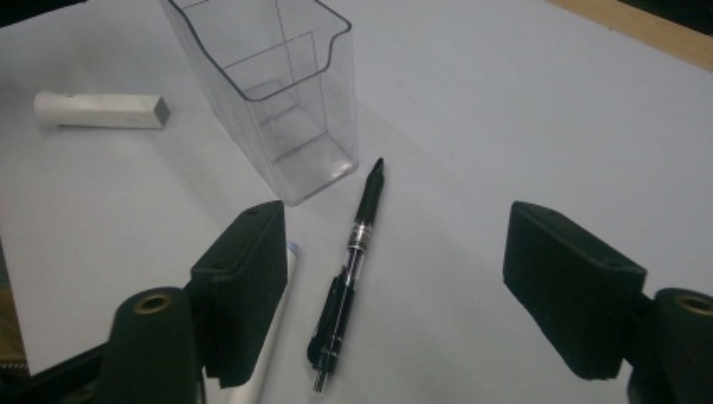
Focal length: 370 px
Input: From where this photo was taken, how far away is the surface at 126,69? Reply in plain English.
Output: The camera sees the surface at 126,69 at a depth of 12.8 inches.
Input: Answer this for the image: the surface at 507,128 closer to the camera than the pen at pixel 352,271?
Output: No.
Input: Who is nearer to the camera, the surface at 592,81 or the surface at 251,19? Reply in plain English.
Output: For the surface at 592,81 versus the surface at 251,19, closer to the camera is the surface at 251,19.
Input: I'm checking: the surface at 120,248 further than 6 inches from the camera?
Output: Yes.
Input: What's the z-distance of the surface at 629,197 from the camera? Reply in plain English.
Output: The camera sees the surface at 629,197 at a depth of 9.1 inches.
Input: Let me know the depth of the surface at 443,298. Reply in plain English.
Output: The distance from the camera to the surface at 443,298 is 7.8 inches.
